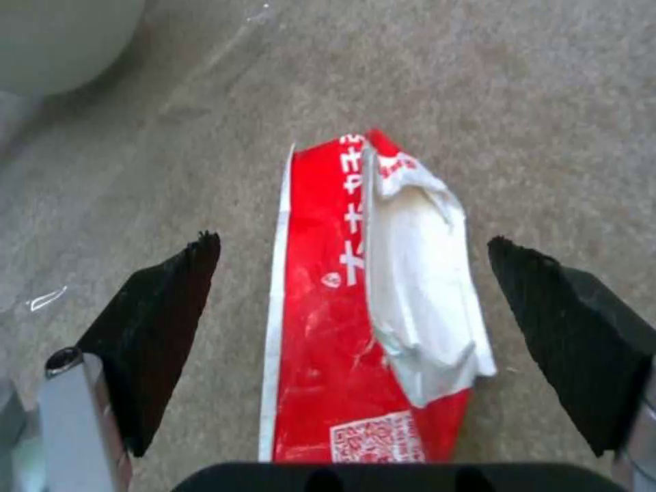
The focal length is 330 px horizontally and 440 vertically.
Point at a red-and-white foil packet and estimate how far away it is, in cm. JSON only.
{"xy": [367, 383], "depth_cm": 14.7}
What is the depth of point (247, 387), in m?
0.175
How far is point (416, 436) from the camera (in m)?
0.133
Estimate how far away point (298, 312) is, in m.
0.169
